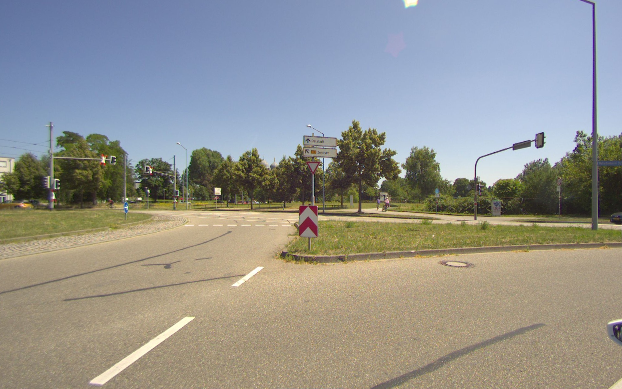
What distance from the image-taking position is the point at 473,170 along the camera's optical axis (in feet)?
93.8

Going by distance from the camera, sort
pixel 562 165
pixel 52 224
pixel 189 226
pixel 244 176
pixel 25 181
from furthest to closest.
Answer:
pixel 25 181 → pixel 244 176 → pixel 562 165 → pixel 189 226 → pixel 52 224

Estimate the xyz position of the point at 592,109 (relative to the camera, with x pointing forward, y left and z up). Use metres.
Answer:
(13.67, -11.96, 3.58)

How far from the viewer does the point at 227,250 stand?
851cm

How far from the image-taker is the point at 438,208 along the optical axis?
41155 millimetres

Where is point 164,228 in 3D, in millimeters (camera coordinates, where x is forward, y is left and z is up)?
(13785, 6435, -1327)

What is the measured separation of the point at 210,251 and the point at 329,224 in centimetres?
696

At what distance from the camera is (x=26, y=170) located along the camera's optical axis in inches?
2231

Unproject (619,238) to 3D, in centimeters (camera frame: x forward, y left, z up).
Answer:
(1074, -1032, -134)

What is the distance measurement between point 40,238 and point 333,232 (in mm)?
9196

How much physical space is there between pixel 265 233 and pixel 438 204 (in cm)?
3426

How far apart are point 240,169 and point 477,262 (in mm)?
43625

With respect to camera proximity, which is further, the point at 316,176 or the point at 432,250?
the point at 316,176

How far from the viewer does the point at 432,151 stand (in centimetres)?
6072

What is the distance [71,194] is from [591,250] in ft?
276

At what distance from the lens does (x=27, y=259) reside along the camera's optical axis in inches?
274

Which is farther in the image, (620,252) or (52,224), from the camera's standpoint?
(52,224)

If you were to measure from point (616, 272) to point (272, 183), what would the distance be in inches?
1787

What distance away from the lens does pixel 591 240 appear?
407 inches

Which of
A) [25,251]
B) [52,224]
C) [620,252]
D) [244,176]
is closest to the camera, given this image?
[25,251]

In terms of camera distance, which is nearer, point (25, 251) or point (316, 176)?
point (25, 251)

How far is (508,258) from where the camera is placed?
25.8 feet

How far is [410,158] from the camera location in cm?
6050
